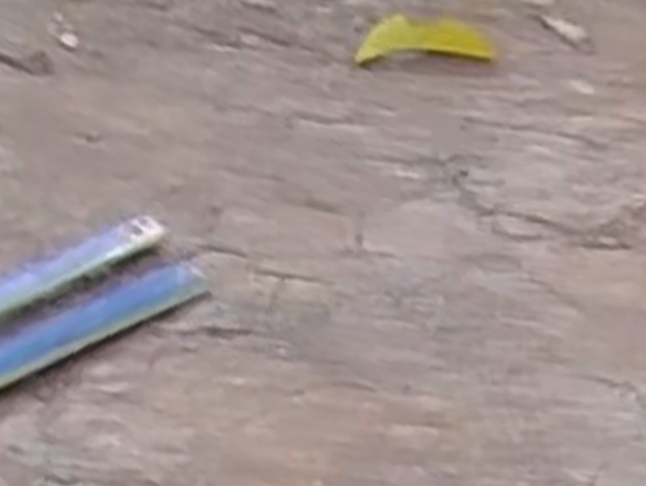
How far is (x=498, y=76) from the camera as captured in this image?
3.335 feet

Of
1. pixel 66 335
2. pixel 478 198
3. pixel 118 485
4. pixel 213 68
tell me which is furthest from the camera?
pixel 213 68

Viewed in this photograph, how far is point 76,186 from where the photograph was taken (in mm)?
868

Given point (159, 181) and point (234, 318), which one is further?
point (159, 181)

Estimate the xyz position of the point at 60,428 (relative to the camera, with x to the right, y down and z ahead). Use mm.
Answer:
(-134, 95, 689)

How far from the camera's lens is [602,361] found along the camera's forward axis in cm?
71.6

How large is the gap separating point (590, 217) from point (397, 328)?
16.0cm

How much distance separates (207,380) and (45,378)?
0.087m

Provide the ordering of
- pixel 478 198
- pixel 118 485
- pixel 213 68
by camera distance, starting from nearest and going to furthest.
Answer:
1. pixel 118 485
2. pixel 478 198
3. pixel 213 68

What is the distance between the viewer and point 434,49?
103.7cm

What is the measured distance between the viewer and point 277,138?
0.919 meters

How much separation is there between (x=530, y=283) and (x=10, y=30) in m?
0.471

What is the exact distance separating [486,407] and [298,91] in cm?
37.0

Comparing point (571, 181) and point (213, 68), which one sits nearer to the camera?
point (571, 181)

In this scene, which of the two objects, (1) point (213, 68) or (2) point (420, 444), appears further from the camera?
(1) point (213, 68)

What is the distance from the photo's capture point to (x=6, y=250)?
2.686 feet

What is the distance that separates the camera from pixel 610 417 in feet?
2.238

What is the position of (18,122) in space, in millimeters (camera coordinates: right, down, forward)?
(-203, -80, 905)

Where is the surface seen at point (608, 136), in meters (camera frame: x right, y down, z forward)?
(0.198, -0.074, 0.932)

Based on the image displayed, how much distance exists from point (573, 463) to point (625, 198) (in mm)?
249

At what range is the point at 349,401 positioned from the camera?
695mm

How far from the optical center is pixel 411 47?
102.7 cm

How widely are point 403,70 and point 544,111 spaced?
0.390 feet
